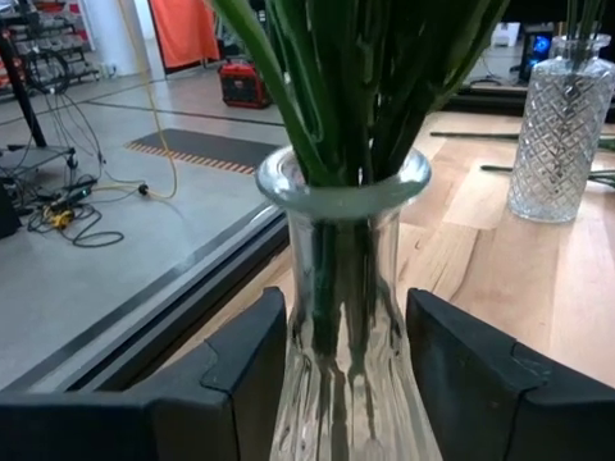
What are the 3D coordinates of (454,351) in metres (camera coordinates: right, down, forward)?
(0.027, 0.022, 0.076)

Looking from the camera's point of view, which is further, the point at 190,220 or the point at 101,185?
the point at 101,185

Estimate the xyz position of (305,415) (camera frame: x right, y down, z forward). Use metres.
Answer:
(0.000, 0.047, 0.104)

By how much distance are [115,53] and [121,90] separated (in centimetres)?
63.3

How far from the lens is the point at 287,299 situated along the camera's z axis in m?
0.27

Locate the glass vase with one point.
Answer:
(344, 319)

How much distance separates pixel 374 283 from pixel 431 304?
15mm

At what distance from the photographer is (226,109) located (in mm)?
3958

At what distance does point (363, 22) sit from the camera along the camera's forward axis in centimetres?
6.8

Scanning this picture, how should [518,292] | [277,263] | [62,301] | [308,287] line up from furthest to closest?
1. [62,301]
2. [277,263]
3. [518,292]
4. [308,287]

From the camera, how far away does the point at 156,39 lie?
4983 millimetres

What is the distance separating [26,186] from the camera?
2.66 meters

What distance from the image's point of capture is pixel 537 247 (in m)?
0.30

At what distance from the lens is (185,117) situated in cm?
383.3

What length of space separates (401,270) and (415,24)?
0.767ft

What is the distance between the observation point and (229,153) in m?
2.99

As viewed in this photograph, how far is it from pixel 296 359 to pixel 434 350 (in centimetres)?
3.5

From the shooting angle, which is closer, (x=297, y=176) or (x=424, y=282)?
(x=297, y=176)
